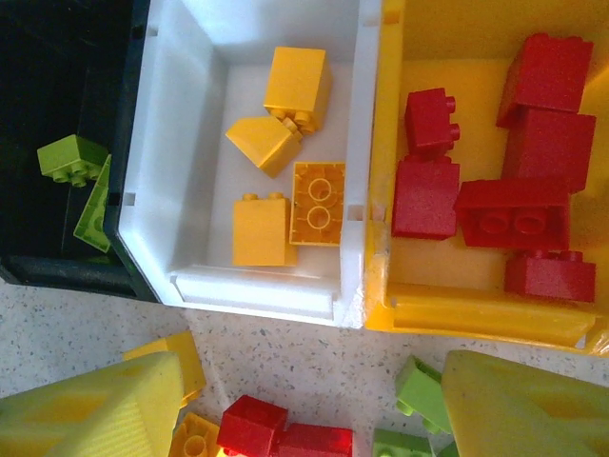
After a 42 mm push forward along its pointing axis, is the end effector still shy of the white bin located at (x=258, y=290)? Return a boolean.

true

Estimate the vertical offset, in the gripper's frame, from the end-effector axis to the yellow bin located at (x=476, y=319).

down: 46 mm

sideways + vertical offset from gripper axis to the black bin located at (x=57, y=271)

left: 160 mm and down: 54 mm

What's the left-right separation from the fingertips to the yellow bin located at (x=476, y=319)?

right: 81 mm

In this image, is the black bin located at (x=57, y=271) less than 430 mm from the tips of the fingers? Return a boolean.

true

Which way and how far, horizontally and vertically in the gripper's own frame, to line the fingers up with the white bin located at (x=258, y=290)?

left: 28 mm and down: 46 mm

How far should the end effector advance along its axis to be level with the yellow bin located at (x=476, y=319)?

around 76 mm

